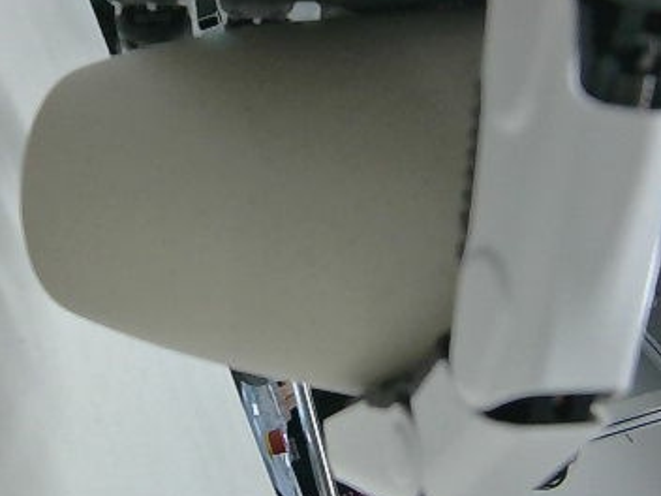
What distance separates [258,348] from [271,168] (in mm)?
26

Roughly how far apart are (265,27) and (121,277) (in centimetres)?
4.4

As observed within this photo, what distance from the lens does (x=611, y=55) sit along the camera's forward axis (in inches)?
3.02

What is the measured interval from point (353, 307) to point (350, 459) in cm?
2.3

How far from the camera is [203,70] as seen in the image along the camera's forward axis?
0.128 meters

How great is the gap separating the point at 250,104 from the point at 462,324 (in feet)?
0.151

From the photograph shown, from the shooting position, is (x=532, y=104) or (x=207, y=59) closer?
(x=532, y=104)

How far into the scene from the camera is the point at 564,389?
0.093 m

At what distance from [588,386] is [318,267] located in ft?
0.124

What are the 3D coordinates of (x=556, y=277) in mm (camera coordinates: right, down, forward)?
(22, 3, 87)

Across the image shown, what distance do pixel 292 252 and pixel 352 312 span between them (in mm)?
11

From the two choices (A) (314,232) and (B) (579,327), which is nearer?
(B) (579,327)

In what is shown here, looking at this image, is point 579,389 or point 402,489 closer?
point 579,389

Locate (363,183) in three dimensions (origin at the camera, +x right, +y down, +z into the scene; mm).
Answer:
(4, -8, 112)

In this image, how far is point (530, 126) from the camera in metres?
0.082

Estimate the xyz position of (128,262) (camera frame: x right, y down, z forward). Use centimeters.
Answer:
(-3.1, 0.2, 13.1)

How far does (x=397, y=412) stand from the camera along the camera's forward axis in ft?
0.359

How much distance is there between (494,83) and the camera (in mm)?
84

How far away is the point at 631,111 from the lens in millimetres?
78

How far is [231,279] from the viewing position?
0.121 metres

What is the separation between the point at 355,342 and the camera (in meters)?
0.117
